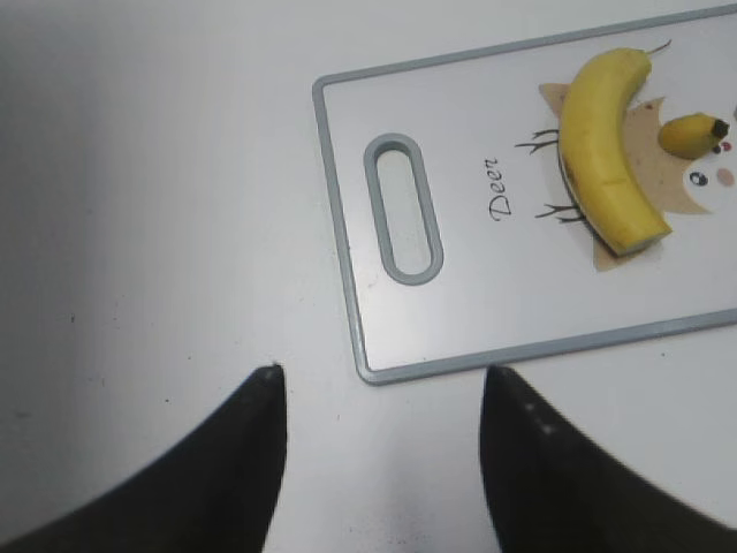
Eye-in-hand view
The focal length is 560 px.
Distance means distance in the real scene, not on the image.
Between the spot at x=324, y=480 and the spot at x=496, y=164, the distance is 228 mm.
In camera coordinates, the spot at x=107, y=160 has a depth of 396 mm.
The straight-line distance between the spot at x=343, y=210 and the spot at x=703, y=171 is 237 mm.
